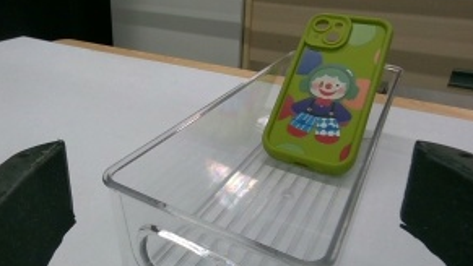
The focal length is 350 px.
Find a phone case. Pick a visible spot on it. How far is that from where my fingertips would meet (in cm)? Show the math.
Where the fingertips would meet: at (231, 151), depth: about 11.2 cm
Phone case: at (321, 111), depth: about 29.4 cm
Ahead = object depth - fingertip depth = 29.4 - 11.2 = 18.2 cm
Right of the fingertips: about 8.9 cm
Down from the fingertips: about -2.3 cm
Total distance = sqrt(ahead^2 + right^2 + down^2) = sqrt(18.2^2 + 8.9^2 + (-2.3)^2) = 20.4 cm
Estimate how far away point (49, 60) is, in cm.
55.4
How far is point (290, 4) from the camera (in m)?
1.43
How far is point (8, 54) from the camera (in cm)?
58.8
